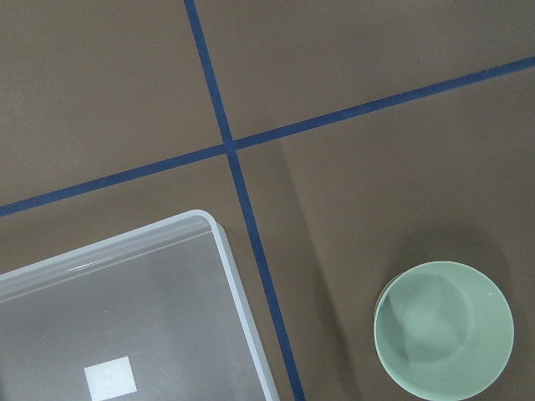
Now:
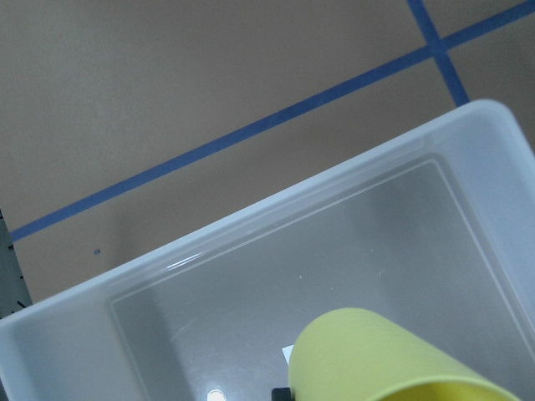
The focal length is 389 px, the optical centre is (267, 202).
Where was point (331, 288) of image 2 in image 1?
[128, 322]
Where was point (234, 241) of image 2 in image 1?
[55, 277]
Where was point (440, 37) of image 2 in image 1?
[233, 139]
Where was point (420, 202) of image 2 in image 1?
[202, 261]
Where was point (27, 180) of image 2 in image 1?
out of view
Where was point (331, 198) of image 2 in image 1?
[137, 251]
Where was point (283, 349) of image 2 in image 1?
[85, 369]
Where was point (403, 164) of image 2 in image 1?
[193, 231]
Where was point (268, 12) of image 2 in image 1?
[107, 98]
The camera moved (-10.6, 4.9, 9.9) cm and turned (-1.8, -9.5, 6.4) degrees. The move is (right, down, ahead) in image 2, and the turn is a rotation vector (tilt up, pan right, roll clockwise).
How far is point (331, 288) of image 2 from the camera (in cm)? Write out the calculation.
In image 1: (128, 322)
Lens distortion: small
Without the rotation = (128, 322) rotated by (1.8, 9.5, -6.4) degrees = (211, 315)
Disparity in x = 211 - 331 = -120 px
Pixels from centre = 211 - 267 = -56 px
Depth = (focal length * move right - pixels from centre * move ahead) / disparity = (389 * (-10.6) - (-56) * 9.9) / (-120) = (-4123.4 - (-554.4)) / (-120) = -3569 / (-120) = 29.7 cm
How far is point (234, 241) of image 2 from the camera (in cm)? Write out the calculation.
In image 1: (55, 277)
Lens distortion: small
Without the rotation = (55, 277) rotated by (1.8, 9.5, -6.4) degrees = (141, 278)
Disparity in x = 141 - 234 = -93 px
Pixels from centre = 141 - 267 = -126 px
Depth = (focal length * move right - pixels from centre * move ahead) / disparity = (389 * (-10.6) - (-126) * 9.9) / (-93) = (-4123.4 - (-1247.4)) / (-93) = -2876 / (-93) = 30.9 cm
